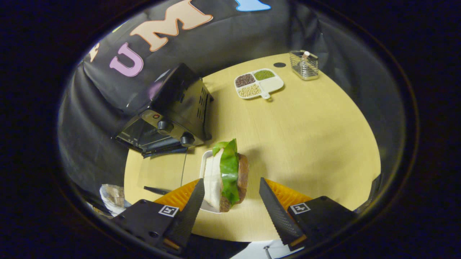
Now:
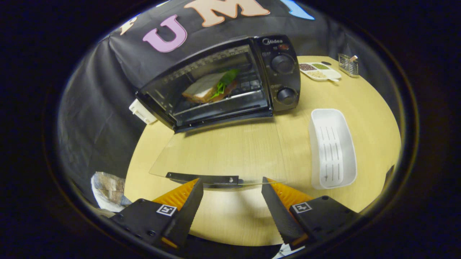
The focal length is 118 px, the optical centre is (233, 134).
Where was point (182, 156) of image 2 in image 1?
[150, 173]
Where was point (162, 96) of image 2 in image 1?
[128, 135]
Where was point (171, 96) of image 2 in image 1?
[134, 133]
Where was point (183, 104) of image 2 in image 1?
[143, 138]
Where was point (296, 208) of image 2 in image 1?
on the gripper
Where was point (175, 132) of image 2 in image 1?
[144, 157]
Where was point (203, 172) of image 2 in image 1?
[160, 184]
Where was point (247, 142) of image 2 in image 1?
[178, 167]
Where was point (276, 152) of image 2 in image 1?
[192, 175]
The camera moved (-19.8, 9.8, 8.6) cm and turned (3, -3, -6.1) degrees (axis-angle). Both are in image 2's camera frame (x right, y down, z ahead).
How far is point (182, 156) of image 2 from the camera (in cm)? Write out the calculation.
In image 1: (150, 173)
Lens distortion: too large to triangulate
Estimated depth ≈ 29.5 cm
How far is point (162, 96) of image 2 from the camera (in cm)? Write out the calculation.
In image 1: (128, 135)
Lens distortion: too large to triangulate
Estimated depth ≈ 25.6 cm
